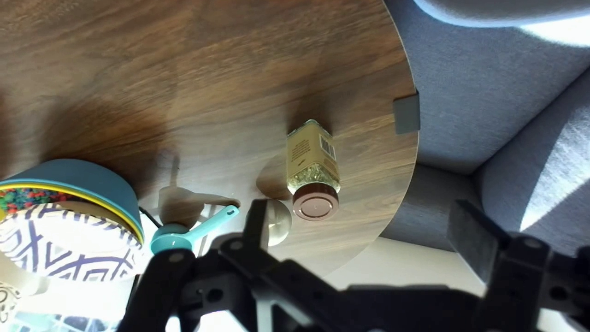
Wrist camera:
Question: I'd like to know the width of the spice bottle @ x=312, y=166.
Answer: I'd estimate 5.2 cm.

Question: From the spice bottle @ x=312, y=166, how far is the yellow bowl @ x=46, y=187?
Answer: About 26.5 cm.

